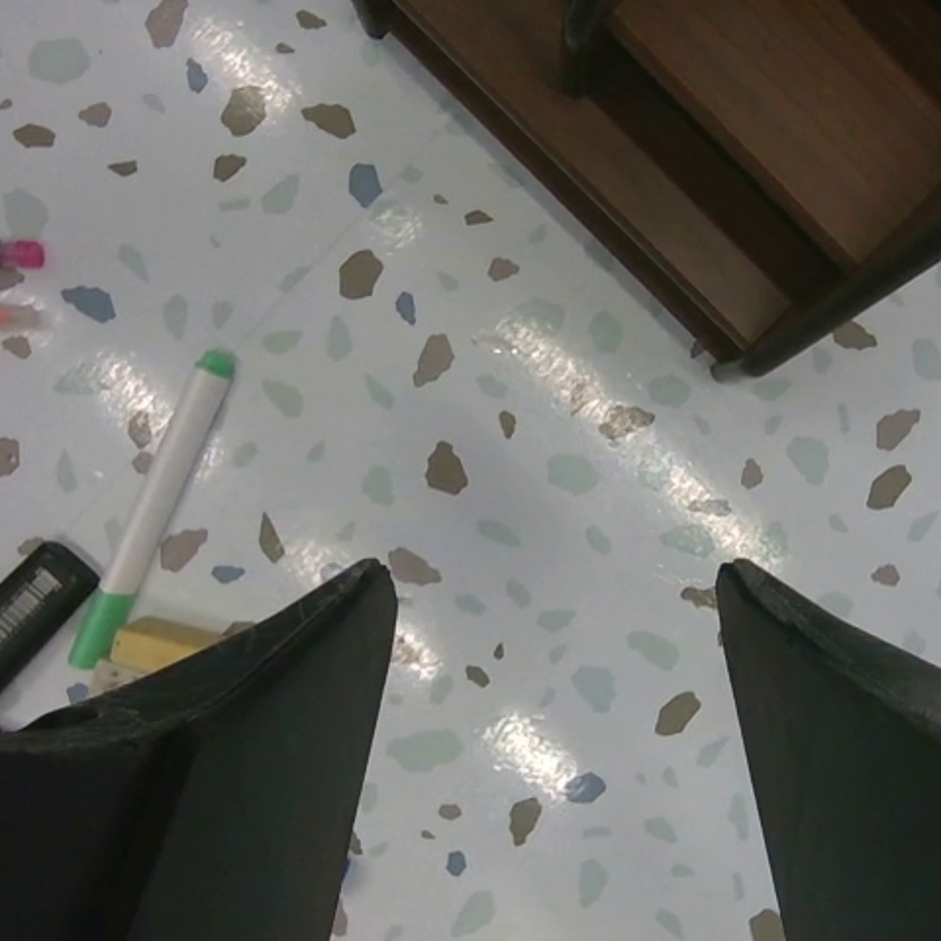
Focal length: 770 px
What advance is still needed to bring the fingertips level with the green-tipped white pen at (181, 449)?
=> To be level with the green-tipped white pen, the gripper must still advance 103 mm.
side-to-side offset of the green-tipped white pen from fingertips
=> The side-to-side move that centers the gripper on the green-tipped white pen is 135 mm left.
